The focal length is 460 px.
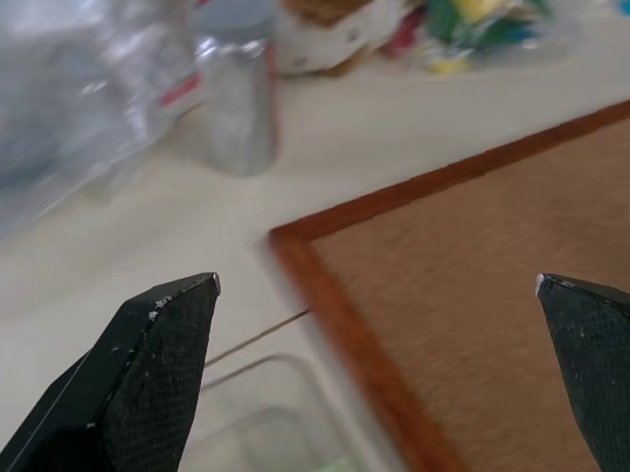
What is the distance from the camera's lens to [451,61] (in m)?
0.430

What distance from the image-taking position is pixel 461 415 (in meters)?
0.225

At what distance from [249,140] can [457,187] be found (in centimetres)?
15.0

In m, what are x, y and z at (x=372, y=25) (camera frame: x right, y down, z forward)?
(0.045, -0.165, 0.364)

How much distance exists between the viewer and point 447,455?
0.698ft

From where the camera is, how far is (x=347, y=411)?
22.9 cm

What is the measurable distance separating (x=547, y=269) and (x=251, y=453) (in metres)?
0.208

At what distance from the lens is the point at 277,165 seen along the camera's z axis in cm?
34.9

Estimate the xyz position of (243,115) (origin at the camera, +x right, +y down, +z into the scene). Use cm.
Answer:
(-4.6, -7.7, 29.9)

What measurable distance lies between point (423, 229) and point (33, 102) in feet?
0.882

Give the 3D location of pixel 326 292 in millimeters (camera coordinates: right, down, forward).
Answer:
(7, 33, 268)

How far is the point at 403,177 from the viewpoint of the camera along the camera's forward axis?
0.346 metres

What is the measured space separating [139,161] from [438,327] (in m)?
0.223

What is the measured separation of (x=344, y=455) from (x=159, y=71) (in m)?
0.274

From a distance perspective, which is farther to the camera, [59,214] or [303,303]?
[59,214]

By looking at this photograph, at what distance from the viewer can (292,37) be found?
0.356 meters

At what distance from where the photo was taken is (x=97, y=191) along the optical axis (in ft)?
1.064

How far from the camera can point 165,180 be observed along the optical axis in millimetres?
336

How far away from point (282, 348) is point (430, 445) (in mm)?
91

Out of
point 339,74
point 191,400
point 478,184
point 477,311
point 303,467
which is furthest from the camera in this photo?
point 339,74

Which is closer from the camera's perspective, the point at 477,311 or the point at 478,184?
the point at 477,311

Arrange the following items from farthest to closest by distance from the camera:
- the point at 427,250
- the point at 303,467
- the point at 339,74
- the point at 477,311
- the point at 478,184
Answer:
the point at 339,74
the point at 478,184
the point at 427,250
the point at 477,311
the point at 303,467

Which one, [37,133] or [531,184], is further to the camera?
[531,184]
